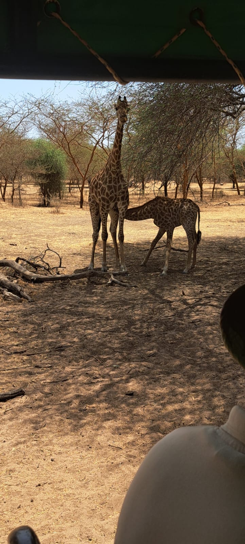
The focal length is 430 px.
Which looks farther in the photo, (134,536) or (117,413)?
(117,413)

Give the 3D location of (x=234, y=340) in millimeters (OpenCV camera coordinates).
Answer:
(143, 88, 555)

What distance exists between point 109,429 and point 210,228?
1156 cm

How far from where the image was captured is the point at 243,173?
37812mm

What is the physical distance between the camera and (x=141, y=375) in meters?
4.03

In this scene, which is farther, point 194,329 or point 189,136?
point 189,136

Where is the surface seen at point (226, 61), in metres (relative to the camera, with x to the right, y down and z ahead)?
(0.53, -1.08, 2.23)

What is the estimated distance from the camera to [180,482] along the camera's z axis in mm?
597

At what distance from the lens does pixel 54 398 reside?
3625 mm

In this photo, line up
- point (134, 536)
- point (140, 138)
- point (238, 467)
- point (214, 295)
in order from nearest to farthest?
point (238, 467) → point (134, 536) → point (214, 295) → point (140, 138)

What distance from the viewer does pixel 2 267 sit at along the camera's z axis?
7879 millimetres

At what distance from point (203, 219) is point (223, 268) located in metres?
8.87

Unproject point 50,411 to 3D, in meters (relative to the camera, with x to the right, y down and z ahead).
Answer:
(-0.56, 1.10, 3.41)

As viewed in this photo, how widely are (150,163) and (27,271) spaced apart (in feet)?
10.2

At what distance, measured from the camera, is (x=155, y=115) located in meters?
7.47

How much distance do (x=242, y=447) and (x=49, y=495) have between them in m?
2.31

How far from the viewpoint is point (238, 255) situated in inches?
366

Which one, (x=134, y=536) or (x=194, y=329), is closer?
(x=134, y=536)

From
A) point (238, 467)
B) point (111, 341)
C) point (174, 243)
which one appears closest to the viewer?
point (238, 467)

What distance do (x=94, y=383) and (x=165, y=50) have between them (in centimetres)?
275

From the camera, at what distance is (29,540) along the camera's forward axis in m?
1.03

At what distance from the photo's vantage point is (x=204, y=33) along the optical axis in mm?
2025

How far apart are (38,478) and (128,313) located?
3273 mm
